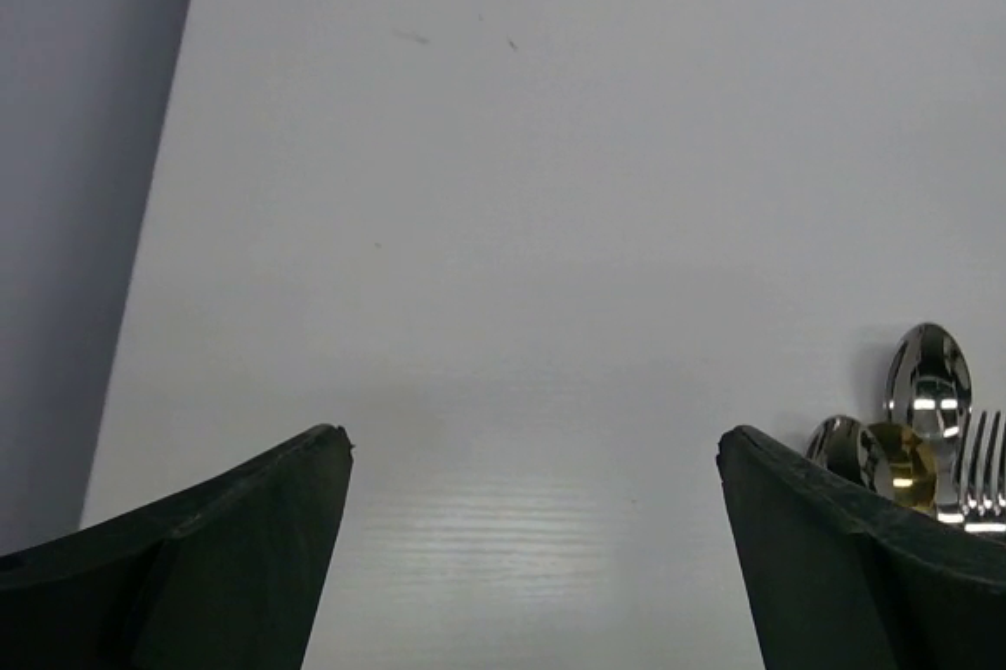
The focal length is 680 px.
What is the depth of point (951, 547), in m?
0.08
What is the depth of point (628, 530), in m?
0.29
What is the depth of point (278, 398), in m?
0.30
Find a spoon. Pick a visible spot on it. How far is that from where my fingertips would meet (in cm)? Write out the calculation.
Where the fingertips would meet: at (533, 438), depth ~ 14.9 cm
Spoon: at (927, 396), depth ~ 28.5 cm
Forward = object depth - fingertip depth = 28.5 - 14.9 = 13.6 cm
Right of the fingertips ~ 16.1 cm
Down from the fingertips ~ -0.2 cm
Straight-line distance = sqrt(forward**2 + right**2 + down**2) = sqrt(13.6**2 + 16.1**2 + (-0.2)**2) = 21.1 cm
